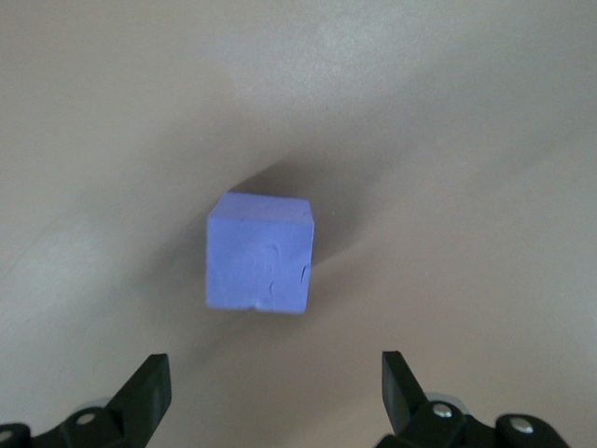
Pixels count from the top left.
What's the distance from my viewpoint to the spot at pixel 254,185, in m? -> 0.260
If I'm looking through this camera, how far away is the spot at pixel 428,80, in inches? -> 9.4
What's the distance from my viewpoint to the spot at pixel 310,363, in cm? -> 30.6
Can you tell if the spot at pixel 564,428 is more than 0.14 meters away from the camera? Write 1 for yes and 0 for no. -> 1
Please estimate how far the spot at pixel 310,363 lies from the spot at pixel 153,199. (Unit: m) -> 0.184
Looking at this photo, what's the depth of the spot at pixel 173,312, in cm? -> 28.9
